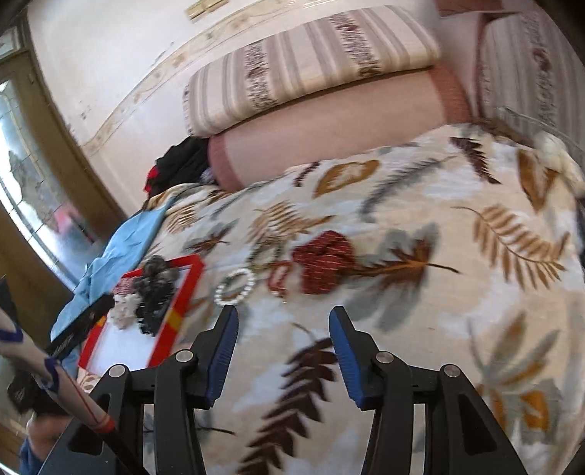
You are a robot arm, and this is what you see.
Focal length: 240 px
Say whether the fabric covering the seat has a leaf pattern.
Yes, the fabric is printed with leaves.
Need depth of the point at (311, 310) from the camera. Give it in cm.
26.3 cm
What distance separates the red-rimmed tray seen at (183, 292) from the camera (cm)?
34.5 cm
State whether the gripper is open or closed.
Open.
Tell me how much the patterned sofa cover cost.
Can't tell from the photo.
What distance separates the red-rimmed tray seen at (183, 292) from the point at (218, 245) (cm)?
13.6 cm
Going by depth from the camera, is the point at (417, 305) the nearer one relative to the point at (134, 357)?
yes
